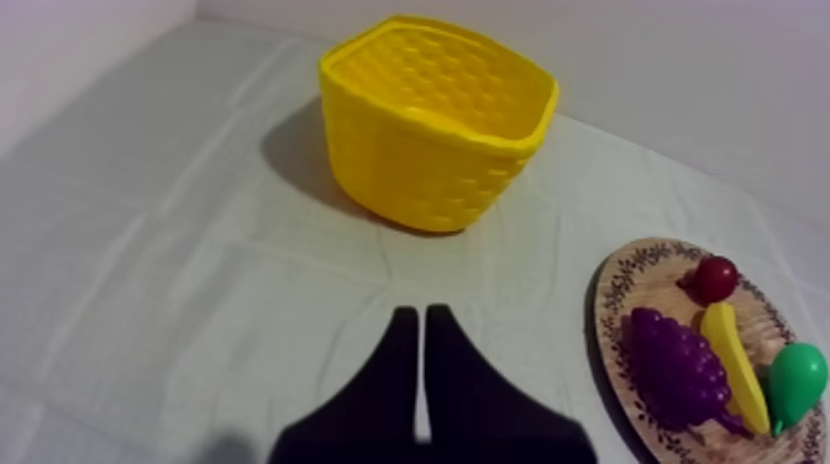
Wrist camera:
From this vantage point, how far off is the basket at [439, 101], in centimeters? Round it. About 54 centimeters.
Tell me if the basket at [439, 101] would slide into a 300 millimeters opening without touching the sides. Yep.
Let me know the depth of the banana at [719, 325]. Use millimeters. About 378 millimeters.
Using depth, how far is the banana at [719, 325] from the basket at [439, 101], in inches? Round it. About 15 inches.
